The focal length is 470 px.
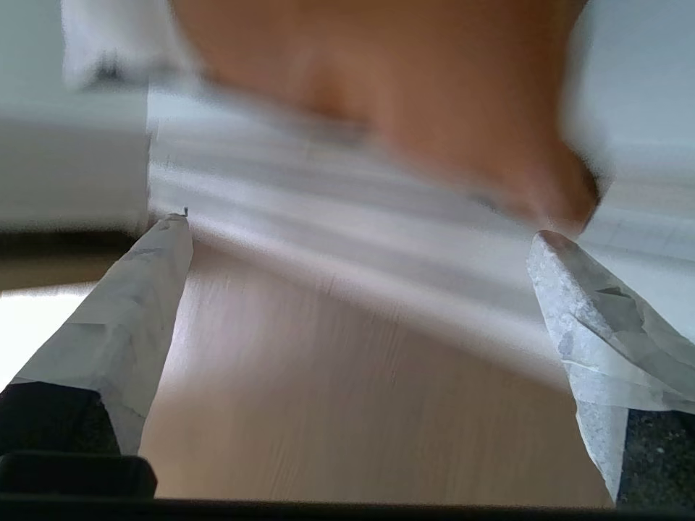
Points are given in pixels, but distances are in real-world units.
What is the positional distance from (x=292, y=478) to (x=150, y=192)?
384 mm

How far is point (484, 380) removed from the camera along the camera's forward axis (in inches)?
13.59

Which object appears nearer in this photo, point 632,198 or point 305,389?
point 632,198

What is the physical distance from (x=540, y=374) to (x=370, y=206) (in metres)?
0.16

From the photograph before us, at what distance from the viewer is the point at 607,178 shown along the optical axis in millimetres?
217

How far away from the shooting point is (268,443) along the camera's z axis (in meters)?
0.55

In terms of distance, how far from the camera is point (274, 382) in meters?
0.53

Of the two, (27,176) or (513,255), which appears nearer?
(513,255)

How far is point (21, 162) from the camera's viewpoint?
1.585 ft

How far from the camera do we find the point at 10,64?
0.43 m

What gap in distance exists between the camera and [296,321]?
491 mm

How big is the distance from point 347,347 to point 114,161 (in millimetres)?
359

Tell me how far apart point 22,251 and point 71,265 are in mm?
62

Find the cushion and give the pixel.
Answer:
(402, 80)

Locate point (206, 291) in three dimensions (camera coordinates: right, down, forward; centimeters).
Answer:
(-19.2, 4.3, 62.3)

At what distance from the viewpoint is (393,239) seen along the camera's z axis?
0.30 metres

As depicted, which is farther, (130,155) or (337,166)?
(130,155)

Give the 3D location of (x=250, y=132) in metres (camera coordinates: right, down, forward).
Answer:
(-0.086, -0.113, 0.405)
